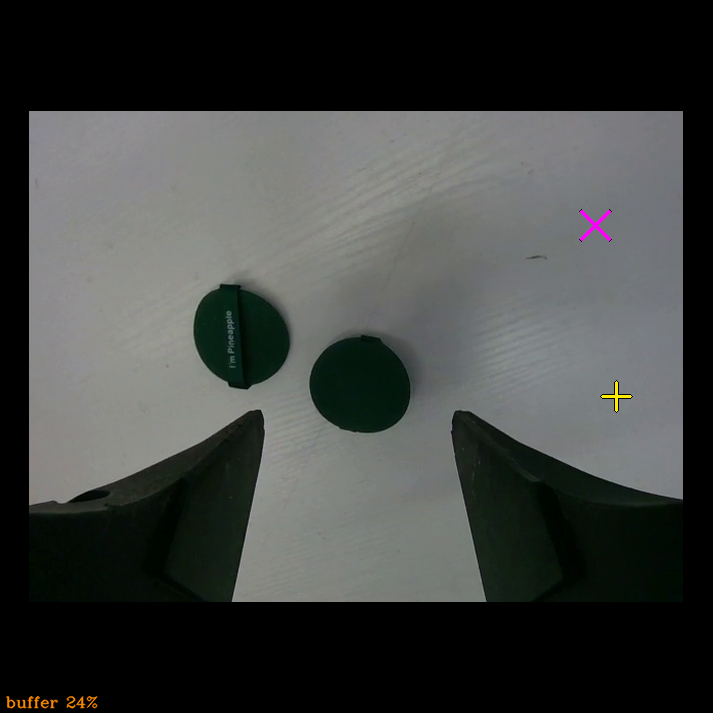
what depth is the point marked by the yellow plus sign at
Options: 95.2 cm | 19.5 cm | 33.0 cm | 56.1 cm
19.5 cm
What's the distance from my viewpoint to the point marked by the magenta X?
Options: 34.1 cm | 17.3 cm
17.3 cm
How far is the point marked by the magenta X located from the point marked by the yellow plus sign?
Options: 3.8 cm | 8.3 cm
8.3 cm
